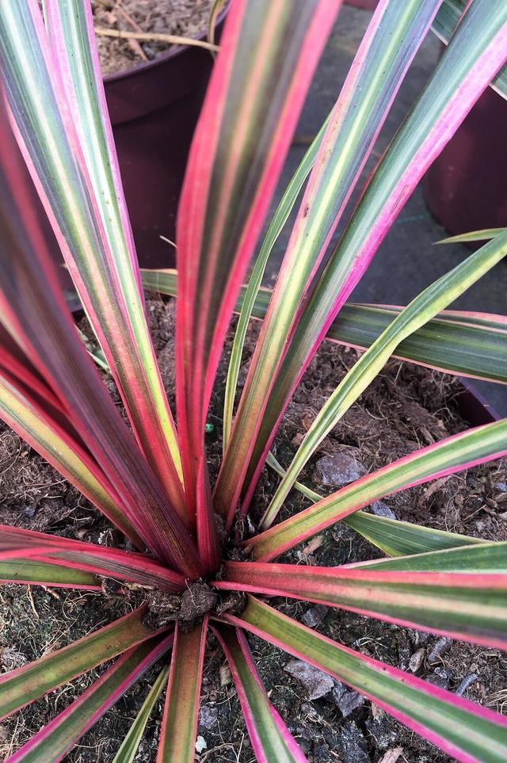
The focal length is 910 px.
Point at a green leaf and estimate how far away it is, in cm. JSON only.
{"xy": [258, 273], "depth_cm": 44.3}
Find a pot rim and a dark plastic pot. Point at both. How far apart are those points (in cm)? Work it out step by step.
Pot rim: pixel (162, 56), depth: about 60.6 cm
Dark plastic pot: pixel (156, 139), depth: about 65.0 cm
Difference in the image plane: about 4.5 cm
Depth difference = 65.0 - 60.6 = 4.4 cm
Total distance = sqrt(difference in the image plane^2 + depth difference^2) = sqrt(4.5^2 + 4.4^2) = 6.3 cm
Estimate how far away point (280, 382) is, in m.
0.440
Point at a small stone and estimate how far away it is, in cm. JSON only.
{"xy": [310, 678], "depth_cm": 43.0}
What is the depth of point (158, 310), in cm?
54.1
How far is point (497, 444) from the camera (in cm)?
38.1
